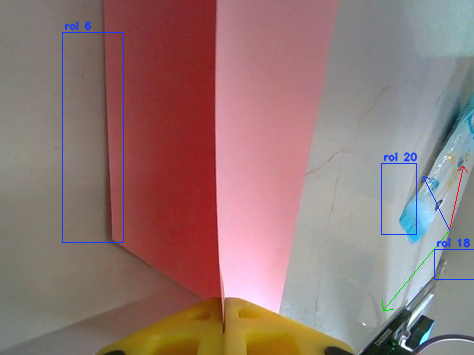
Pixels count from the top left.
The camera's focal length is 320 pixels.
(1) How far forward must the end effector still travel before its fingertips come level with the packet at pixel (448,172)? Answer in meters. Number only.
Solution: 0.227
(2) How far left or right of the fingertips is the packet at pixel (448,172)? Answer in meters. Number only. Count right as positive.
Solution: 0.224
